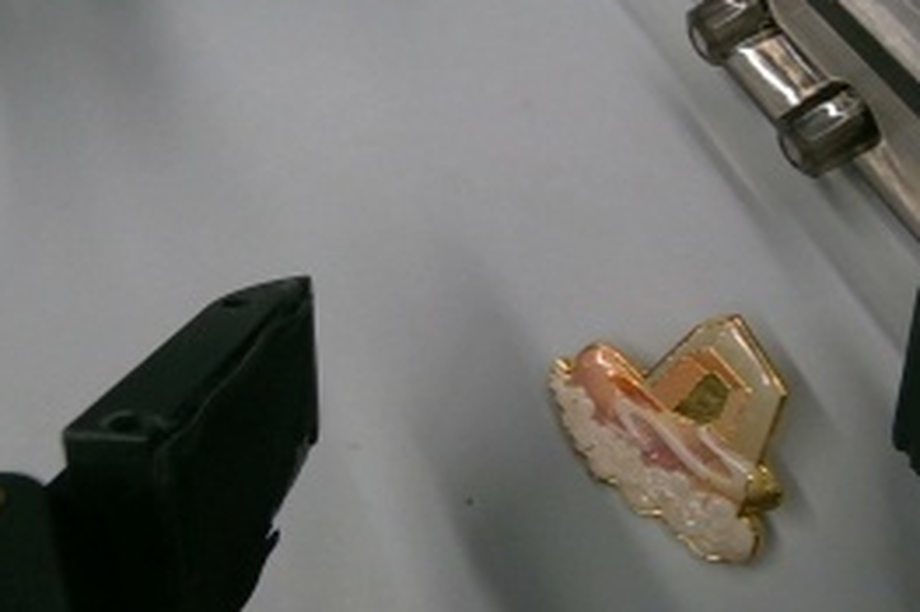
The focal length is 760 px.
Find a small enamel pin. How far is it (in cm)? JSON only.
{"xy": [669, 428], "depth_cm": 10.8}
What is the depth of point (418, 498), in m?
0.122
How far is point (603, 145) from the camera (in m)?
0.139
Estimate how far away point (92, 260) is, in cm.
15.8
